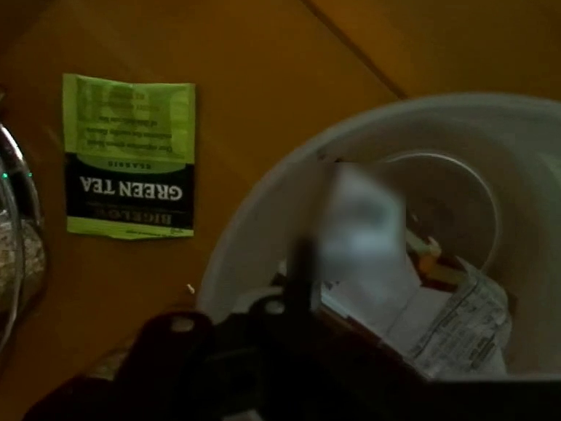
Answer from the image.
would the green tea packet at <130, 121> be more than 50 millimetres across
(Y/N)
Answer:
Y
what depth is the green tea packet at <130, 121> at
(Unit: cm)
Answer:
Estimated at 25.3 centimetres.
